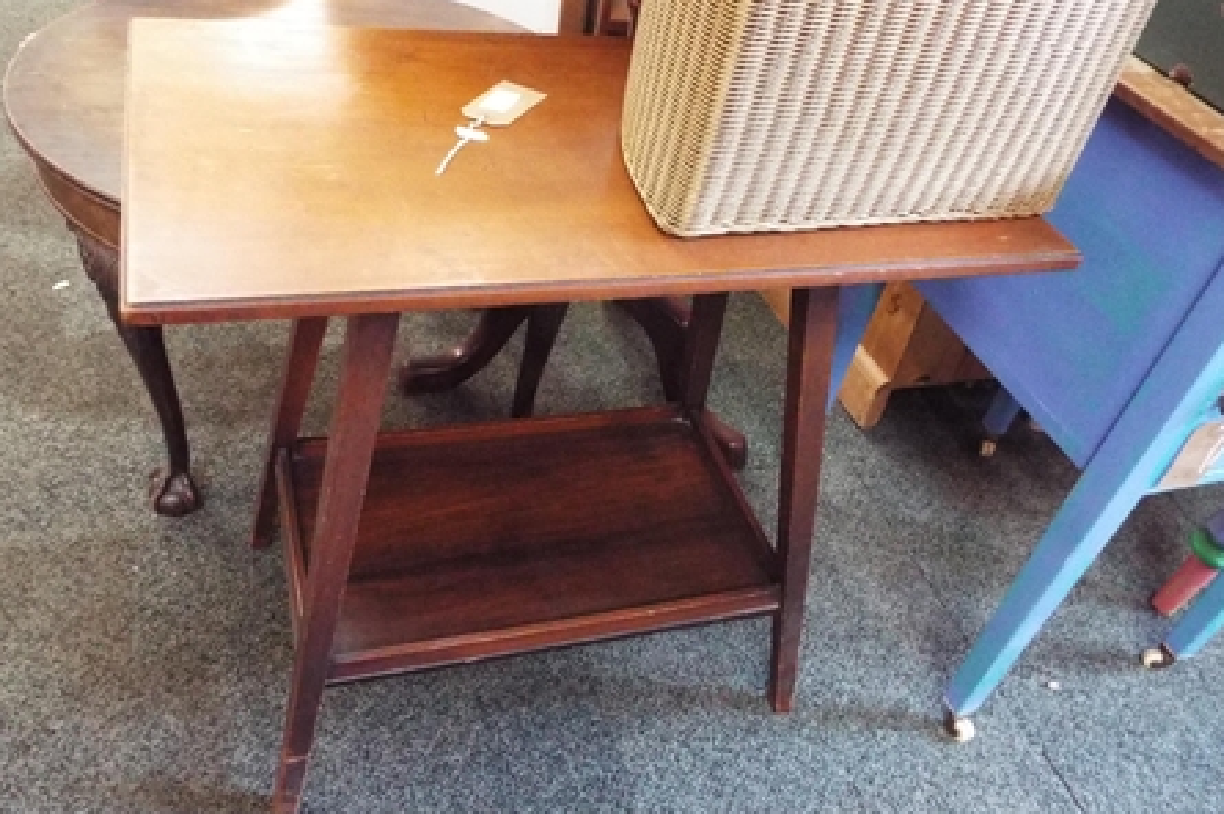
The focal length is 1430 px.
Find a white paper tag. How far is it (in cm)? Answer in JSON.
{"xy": [1200, 452], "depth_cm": 130.8}
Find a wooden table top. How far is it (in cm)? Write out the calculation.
Pixel: (369, 196)
Edge pixels: (130, 147), (1071, 262)
Apparent span = √((1071 − 130)² + (262 − 147)²) = 948 px
Actual span ≈ 72.7 cm
Distance from the camera = focal length × actual span / apparent span = 1430 × 72.7 / 948 = 109.7 cm
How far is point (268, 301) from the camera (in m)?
0.98
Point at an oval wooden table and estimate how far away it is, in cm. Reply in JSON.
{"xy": [92, 147], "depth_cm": 137.8}
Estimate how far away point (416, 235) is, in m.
1.05
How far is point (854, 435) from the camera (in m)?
2.03
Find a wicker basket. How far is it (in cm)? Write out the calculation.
Pixel: (870, 78)
Edge pixels: (623, 116), (1134, 39)
Apparent span = √((1134 − 623)² + (116 − 39)²) = 517 px
Actual span ≈ 38.2 cm
Distance from the camera = focal length × actual span / apparent span = 1430 × 38.2 / 517 = 105.7 cm
